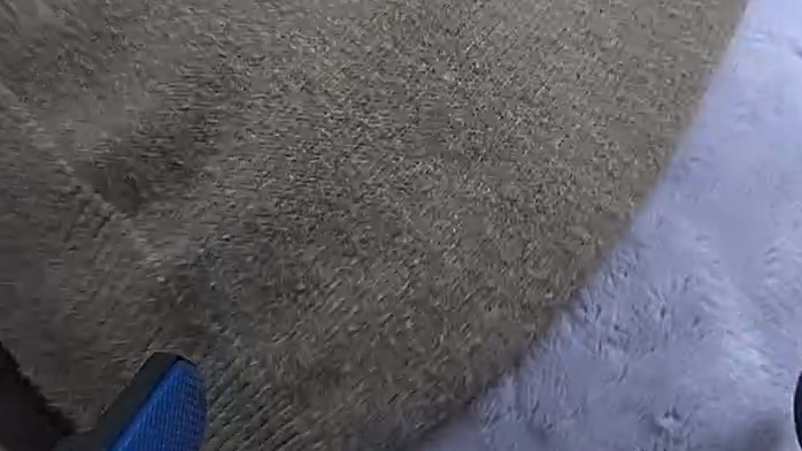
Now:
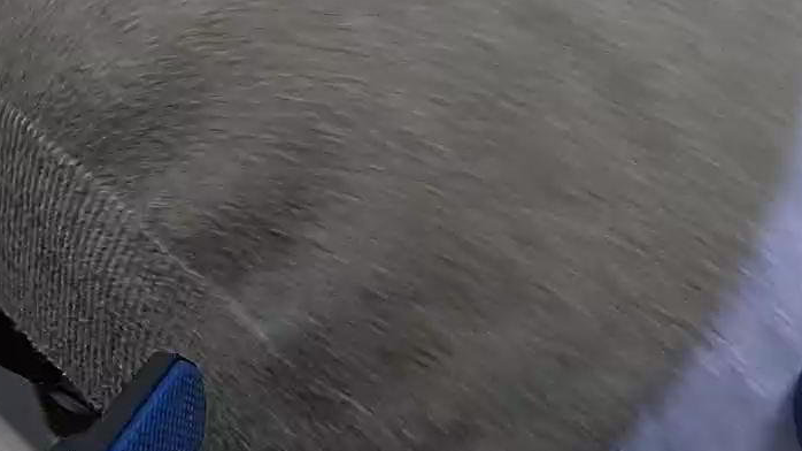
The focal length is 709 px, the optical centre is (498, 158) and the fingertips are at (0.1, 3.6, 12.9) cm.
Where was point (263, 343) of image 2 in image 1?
[152, 270]
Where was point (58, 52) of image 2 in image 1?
out of view
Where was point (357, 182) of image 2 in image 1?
[257, 119]
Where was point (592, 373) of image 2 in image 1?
[456, 326]
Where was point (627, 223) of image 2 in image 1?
[508, 185]
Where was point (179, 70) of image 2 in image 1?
out of view
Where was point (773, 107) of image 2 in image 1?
[663, 98]
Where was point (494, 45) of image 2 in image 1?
[404, 4]
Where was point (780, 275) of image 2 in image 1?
[654, 258]
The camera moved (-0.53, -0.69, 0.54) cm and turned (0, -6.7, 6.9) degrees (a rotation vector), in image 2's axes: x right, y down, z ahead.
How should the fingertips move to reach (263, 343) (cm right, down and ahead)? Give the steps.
In image 1: (152, 270)
Lens distortion: too large to triangulate
Depth by eye ≈ 12.2 cm
Right of the camera ≈ -4.3 cm
Down from the camera ≈ 3.4 cm
Offset = (right, down, depth) - fingertips = (-4.3, 3.4, 12.2) - (0.1, 3.6, 12.9) = (-4.4, -0.2, -0.7) cm
Between the fingers? maybe
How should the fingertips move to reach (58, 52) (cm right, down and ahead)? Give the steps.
In image 1: out of view, so can't triangulate
Depth by eye ≈ 14.1 cm
Right of the camera ≈ -10.3 cm
Down from the camera ≈ -2.5 cm
Offset = (right, down, depth) - fingertips = (-10.3, -2.5, 14.1) - (0.1, 3.6, 12.9) = (-10.4, -6.1, 1.2) cm
Between the fingers? no
